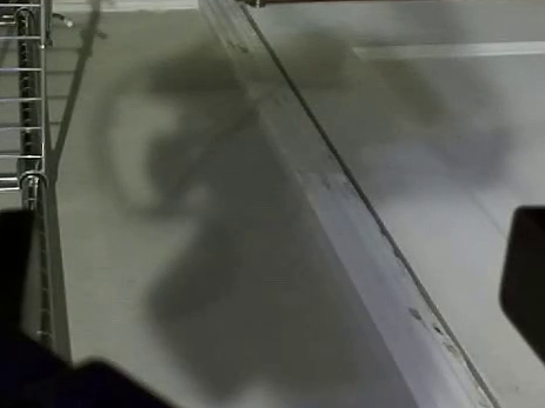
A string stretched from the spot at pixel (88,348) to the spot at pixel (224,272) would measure 8.6 cm.
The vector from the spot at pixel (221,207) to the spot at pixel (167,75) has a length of 15.3 cm.
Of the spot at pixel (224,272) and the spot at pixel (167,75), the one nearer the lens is the spot at pixel (224,272).
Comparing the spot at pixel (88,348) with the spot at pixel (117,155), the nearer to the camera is the spot at pixel (88,348).
